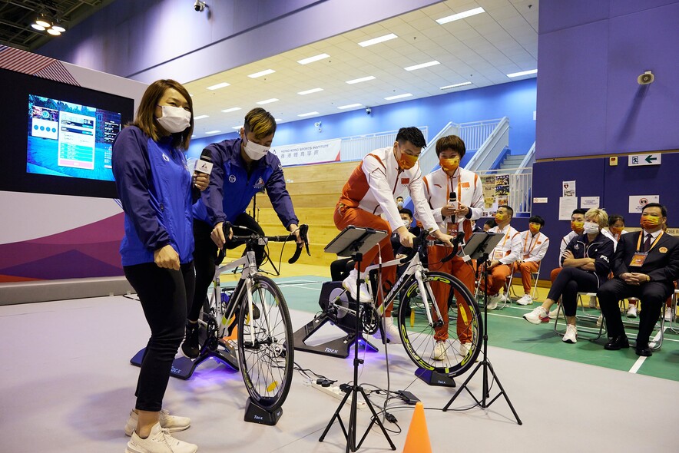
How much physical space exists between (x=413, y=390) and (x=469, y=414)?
45 centimetres

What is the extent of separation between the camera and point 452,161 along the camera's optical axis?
3.43 metres

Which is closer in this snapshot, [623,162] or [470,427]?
[470,427]

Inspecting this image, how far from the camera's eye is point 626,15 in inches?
284

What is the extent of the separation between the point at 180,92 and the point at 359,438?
1.79 metres

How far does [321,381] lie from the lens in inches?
103

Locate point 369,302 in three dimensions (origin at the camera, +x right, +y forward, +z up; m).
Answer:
(0.22, 3.19, -0.54)

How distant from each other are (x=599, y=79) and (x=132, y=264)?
26.7ft

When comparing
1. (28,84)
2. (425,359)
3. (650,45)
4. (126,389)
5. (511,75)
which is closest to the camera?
(126,389)

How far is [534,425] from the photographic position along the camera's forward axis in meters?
2.27

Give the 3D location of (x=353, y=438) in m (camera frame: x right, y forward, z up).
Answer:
(0.06, 1.90, -0.91)

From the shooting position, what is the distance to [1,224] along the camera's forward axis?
17.1 ft

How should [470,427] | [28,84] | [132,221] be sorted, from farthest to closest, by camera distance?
[28,84], [470,427], [132,221]

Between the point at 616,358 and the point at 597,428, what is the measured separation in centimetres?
176

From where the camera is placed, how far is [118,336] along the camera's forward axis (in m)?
3.88

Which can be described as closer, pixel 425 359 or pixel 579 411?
pixel 579 411

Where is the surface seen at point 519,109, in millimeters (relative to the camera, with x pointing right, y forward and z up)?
(6441, 15875, 4189)

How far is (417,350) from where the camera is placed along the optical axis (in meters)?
3.71

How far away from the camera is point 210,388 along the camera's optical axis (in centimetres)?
271

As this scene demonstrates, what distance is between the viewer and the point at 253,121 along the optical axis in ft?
8.53

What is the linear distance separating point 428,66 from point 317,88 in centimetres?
441

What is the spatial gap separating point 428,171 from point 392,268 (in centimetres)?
861

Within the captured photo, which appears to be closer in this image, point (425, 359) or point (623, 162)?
point (425, 359)
